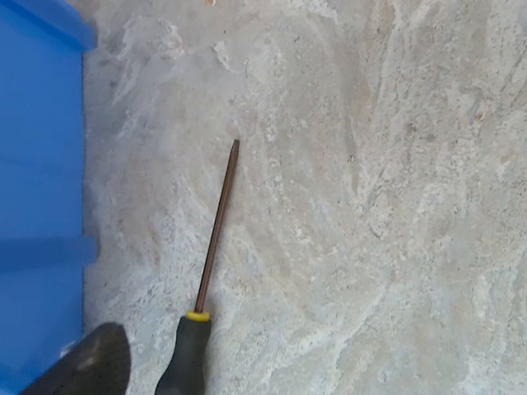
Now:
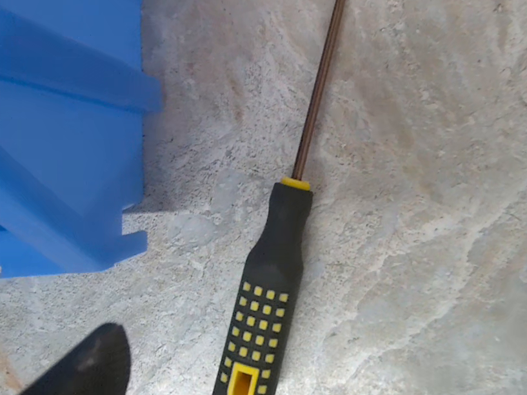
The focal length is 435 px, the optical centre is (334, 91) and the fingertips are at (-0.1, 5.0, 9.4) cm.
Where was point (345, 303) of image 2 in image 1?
out of view
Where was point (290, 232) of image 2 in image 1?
[191, 358]
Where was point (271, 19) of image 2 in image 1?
[181, 180]
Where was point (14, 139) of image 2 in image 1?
out of view
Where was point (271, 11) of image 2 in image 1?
[181, 173]
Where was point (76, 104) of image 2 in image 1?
[19, 281]
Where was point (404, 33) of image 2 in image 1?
[281, 183]
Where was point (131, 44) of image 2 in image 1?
[72, 216]
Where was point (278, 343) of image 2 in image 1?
out of view
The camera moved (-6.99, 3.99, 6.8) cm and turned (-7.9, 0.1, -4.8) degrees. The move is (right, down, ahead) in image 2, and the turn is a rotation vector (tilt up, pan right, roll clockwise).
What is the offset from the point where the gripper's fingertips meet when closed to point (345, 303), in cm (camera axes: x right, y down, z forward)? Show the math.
Same point in image 1: out of view, so can't triangulate
Depth ≈ 19.8 cm
Right of the camera ≈ 0.5 cm
Down from the camera ≈ 9.0 cm
Offset = (right, down, depth) − fingertips = (0.5, 9.0, 19.8) − (-0.1, 5.0, 9.4) = (0.6, 4.0, 10.4) cm
Between the fingers? no
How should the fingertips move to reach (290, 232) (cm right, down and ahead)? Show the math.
Same point in image 1: (191, 358)
Lens distortion: small
With the camera's turn undone = (191, 358) rotated by (7.9, -0.1, 4.8) degrees = (182, 270)
Shift in x = 182 − 290 = -108 px
Pixels from centre = 182 − 334 = -152 px
Depth = (focal length × move right − pixels from centre × move ahead) / shift = (435 × (-6.99) − (-152) × 6.8) / (-108) = (-3040.65 − (-1033.6)) / (-108) = -2007.05 / (-108) = 18.6 cm
Right of the camera ≈ -1.9 cm
Down from the camera ≈ 5.7 cm
Offset = (right, down, depth) − fingertips = (-1.9, 5.7, 18.6) − (-0.1, 5.0, 9.4) = (-1.8, 0.7, 9.2) cm
Between the fingers? no
